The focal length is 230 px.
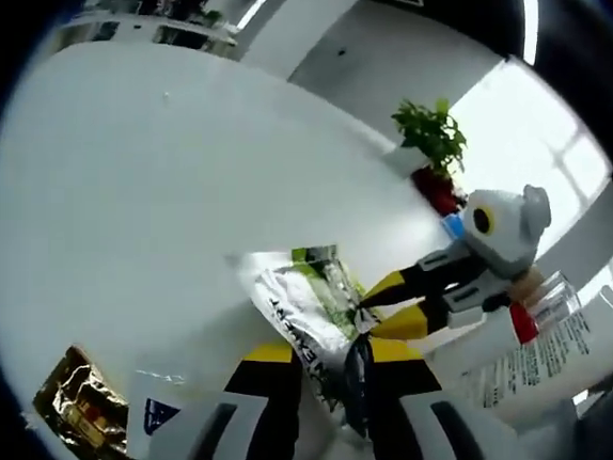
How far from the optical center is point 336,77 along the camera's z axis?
89.24 inches

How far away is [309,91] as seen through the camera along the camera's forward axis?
98.86 inches

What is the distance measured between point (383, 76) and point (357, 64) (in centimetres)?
36.9

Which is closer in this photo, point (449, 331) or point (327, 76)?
point (449, 331)

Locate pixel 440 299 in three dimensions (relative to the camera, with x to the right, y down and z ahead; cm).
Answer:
(10.9, 5.6, 15.5)

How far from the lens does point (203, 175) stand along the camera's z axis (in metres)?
0.200

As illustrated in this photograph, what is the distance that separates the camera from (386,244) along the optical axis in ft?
1.040

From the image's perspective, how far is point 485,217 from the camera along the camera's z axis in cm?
14.2

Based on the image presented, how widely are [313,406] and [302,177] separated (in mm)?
268

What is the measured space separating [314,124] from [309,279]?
1.682 ft

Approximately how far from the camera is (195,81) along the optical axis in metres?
0.351

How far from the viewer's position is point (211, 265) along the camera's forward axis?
14.8 cm

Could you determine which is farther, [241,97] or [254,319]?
[241,97]

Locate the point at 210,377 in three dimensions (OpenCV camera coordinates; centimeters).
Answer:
(-5.5, 8.0, 9.8)

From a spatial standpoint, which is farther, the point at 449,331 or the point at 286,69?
the point at 286,69

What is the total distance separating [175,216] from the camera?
0.506ft

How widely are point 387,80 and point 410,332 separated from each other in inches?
104.20

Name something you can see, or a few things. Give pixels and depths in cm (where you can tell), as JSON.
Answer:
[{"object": "flat sachet", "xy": [311, 306], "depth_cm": 13.0}, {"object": "gold packet", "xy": [82, 410]}, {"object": "red cap", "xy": [522, 322]}, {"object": "wide white table", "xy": [145, 215], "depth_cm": 13.8}, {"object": "potted plant", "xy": [433, 141], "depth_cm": 68.4}, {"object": "white tube", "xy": [545, 354]}]
